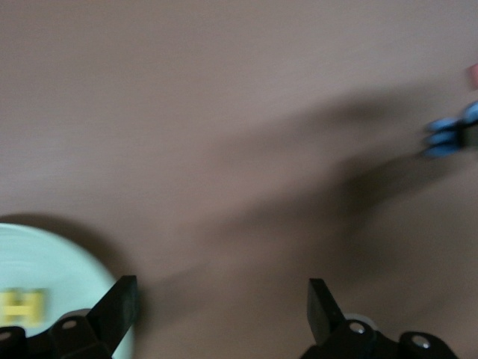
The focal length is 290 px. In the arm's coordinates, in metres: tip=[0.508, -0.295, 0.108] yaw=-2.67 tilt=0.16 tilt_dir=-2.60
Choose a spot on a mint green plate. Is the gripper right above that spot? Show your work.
Mint green plate: at (39, 261)
Going straight down, the gripper lands at: (211, 238)
Gap right in the image ≈ -0.150 m
Gap up in the image ≈ -0.011 m
Image right, in the arm's axes = (cos(yaw), sin(yaw)) = (cos(-2.67), sin(-2.67)) = (-0.891, -0.454)
Image up, in the arm's axes = (-sin(yaw), cos(yaw)) = (0.454, -0.891)
Move = gap right × image right + gap up × image up = -0.150 × (-0.891, -0.454) + (-0.011) × (0.454, -0.891) = (0.129, 0.078) m
Goal = tip + move = (0.508, -0.295) + (0.129, 0.078) = (0.637, -0.217) m
Length of the move = √(0.129² + 0.078²) = 0.151 m
Lined up (within 0.02 m)? 0.151 ≥ 0.02, so no
